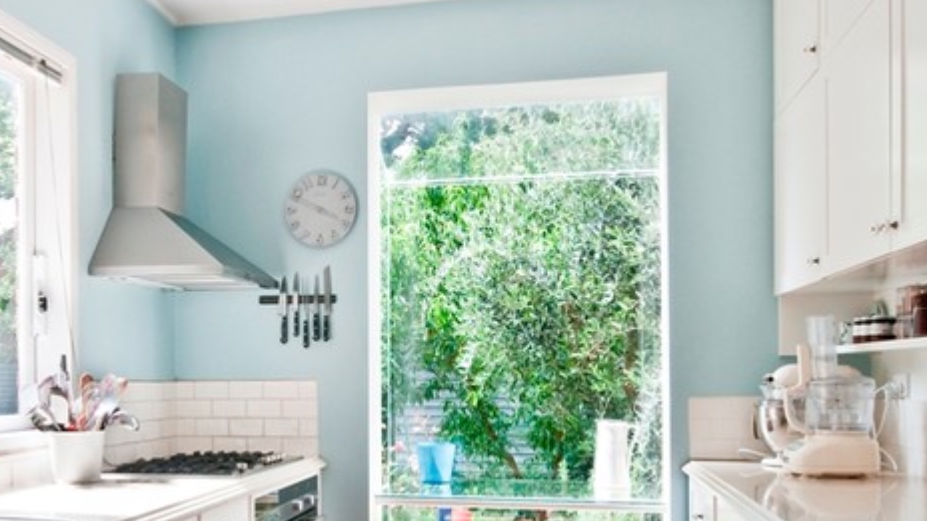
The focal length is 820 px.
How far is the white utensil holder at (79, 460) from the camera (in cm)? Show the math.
Edge pixels: (45, 434), (106, 434)
Real size ~ 18.8 cm
Apparent size = 106 - 45 = 61 px
Depth = focal length * real size / apparent size = 820 * 18.8 / 61 = 252.7 cm
